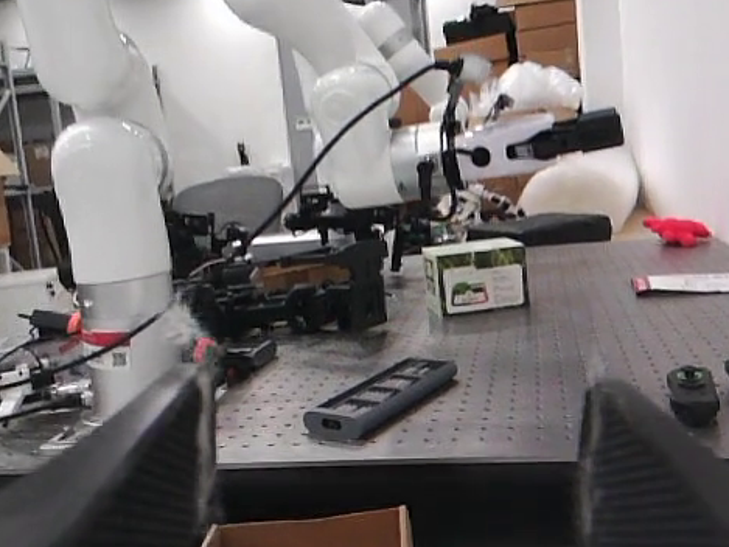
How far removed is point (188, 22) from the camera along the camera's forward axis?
6.558m

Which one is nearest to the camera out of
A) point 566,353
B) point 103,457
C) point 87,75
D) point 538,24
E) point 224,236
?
point 103,457

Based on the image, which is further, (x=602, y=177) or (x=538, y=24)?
(x=538, y=24)

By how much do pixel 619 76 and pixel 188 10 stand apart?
14.897 ft

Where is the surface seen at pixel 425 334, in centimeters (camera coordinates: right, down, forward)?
(8.3, 8.4, 104.5)

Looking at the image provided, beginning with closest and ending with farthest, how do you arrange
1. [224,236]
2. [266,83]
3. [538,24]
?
[224,236] → [538,24] → [266,83]

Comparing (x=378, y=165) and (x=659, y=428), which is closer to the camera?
(x=659, y=428)

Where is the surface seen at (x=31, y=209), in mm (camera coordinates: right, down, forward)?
(-2117, -417, 4978)

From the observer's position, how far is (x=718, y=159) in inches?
59.80

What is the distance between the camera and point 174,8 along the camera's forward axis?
655.0 cm

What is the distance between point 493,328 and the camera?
41.06 inches

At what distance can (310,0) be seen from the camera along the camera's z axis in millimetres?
771

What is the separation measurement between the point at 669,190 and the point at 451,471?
171.0 centimetres

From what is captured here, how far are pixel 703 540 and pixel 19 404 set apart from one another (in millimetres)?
864

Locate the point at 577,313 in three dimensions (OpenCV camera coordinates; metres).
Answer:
(0.305, 0.057, 1.084)

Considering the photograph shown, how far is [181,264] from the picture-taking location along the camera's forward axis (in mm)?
1356

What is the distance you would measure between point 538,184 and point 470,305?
1.222 meters

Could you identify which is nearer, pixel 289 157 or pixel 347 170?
pixel 347 170

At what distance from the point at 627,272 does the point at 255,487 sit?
880 mm

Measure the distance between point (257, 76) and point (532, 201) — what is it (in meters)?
4.783

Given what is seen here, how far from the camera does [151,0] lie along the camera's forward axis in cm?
657.0

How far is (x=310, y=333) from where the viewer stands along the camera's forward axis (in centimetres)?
112.5

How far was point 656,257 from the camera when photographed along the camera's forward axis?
1.464m
